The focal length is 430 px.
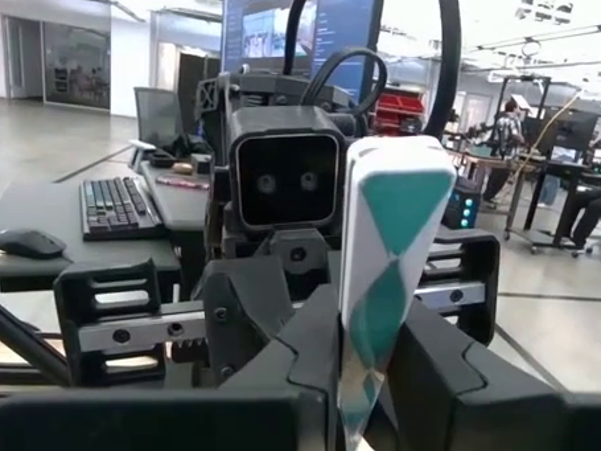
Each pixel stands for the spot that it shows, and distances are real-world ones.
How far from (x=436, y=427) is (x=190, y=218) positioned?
0.853 m

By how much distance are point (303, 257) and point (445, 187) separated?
0.414 ft

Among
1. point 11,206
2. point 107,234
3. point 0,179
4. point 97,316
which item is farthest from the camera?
point 0,179

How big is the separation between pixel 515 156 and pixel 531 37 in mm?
1708

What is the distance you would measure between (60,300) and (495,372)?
0.512 feet

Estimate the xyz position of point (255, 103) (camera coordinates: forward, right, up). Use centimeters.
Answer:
(24.9, -2.5, 7.0)

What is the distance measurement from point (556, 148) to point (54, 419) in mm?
4860

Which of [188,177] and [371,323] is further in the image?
[188,177]

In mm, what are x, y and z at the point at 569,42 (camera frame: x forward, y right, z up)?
(4990, 3241, 2193)

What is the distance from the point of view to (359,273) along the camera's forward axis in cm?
7.3

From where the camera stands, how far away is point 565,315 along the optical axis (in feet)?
9.889

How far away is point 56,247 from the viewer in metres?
0.781

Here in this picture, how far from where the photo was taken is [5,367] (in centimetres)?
56.8

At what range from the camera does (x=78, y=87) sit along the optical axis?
5.870m

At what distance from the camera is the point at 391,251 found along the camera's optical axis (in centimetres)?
7.1

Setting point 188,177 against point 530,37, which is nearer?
point 188,177

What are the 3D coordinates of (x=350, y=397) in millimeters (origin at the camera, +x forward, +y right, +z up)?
(94, 11, -38)

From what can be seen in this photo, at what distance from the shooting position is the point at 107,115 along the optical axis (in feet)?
19.892

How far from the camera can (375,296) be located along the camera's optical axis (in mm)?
77

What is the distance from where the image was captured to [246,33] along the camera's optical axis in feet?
3.604

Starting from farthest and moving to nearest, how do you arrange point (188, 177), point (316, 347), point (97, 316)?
point (188, 177) > point (97, 316) > point (316, 347)

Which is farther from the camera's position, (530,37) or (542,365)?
(530,37)

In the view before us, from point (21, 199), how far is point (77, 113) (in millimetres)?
5747
